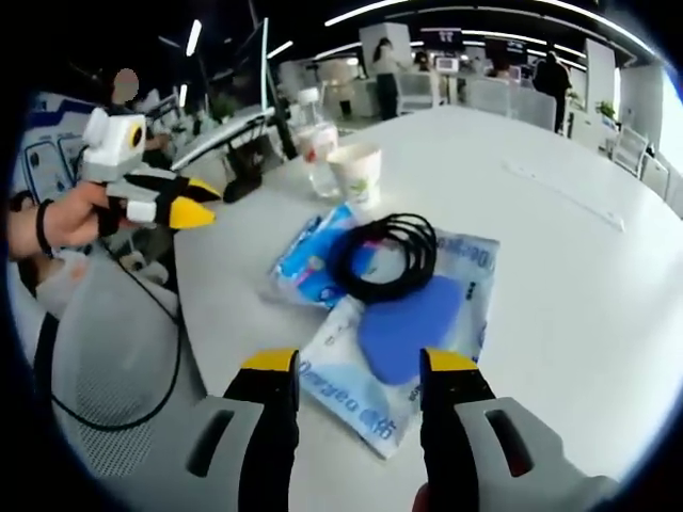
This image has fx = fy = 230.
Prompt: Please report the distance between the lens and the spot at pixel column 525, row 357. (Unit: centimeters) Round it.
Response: It's about 13 centimeters away.

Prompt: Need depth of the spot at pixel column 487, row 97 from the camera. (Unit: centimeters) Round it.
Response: Roughly 72 centimeters.

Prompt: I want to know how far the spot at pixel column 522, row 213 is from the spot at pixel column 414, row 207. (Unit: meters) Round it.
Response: Close to 0.17 meters.

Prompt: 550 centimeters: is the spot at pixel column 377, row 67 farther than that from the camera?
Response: No

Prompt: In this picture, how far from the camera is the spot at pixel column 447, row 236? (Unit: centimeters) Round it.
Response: Roughly 22 centimeters.

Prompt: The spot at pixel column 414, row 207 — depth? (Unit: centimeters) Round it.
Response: The spot at pixel column 414, row 207 sits about 31 centimeters away.

